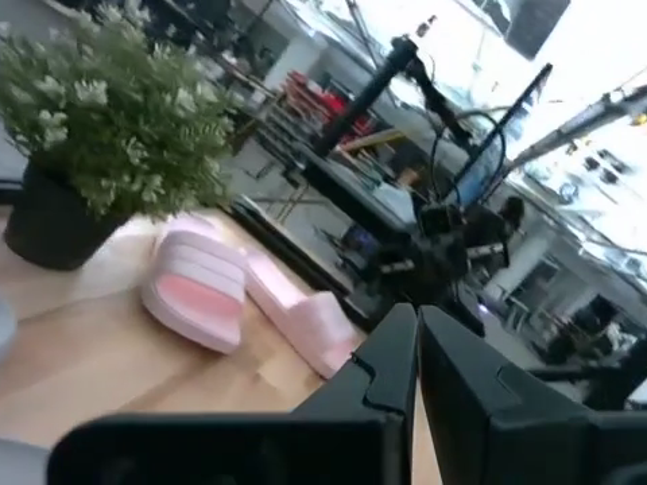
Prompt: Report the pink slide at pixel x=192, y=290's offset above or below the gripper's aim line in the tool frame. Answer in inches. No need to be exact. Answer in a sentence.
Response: In the gripper's frame, the vertical correction needed to align with the pink slide at pixel x=192, y=290 is 5 in down.

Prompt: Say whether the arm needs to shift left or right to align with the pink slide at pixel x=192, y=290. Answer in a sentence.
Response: I'd say left.

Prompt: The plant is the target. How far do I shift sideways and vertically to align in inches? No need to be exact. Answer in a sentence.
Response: That's 8 in to the left and 2 in up.

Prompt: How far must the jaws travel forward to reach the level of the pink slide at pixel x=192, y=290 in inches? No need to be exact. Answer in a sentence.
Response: The pink slide at pixel x=192, y=290 is 11 in ahead.

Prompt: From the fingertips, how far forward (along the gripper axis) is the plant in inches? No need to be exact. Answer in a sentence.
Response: I'd say 9 in.

